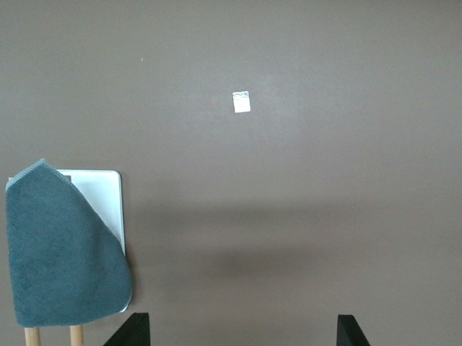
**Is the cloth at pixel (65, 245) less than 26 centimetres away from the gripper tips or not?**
No.

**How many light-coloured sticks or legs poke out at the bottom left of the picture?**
Two

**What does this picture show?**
A blue-green cloth lies over a white object with two light-coloured sticks poking out below it, on a plain grey-brown surface with a small white piece near the top and two black gripper tips at the bottom edge.

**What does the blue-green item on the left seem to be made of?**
Soft fabric, like towelling

